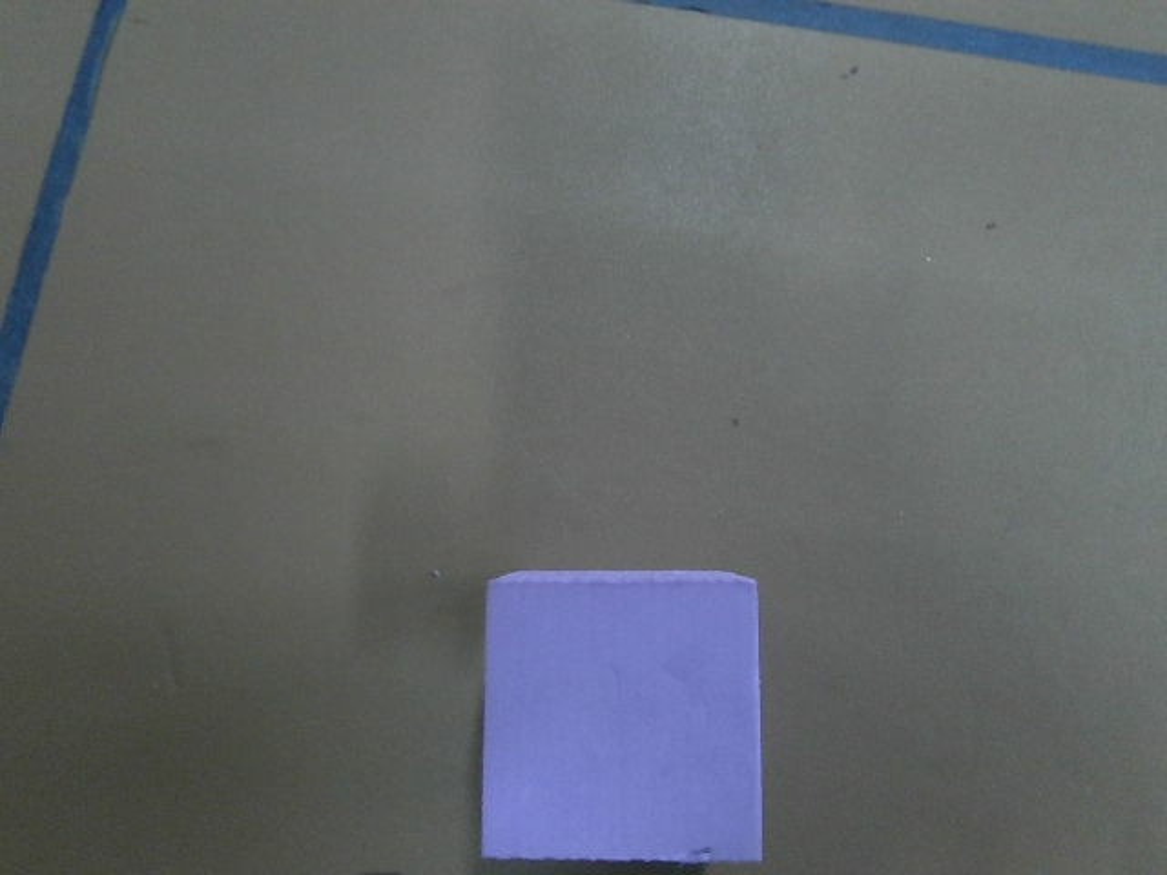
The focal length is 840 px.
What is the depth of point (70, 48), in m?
0.28
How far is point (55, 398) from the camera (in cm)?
26.1
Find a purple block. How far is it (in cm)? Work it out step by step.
Position in the image: (622, 755)
Edges: (485, 716), (759, 716)
Size in pixels = 759 - 485 = 274 px
True size ≈ 6.0 cm
Distance = focal length * true size / size in pixels = 840 * 6.0 / 274 = 18.4 cm
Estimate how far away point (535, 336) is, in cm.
25.9
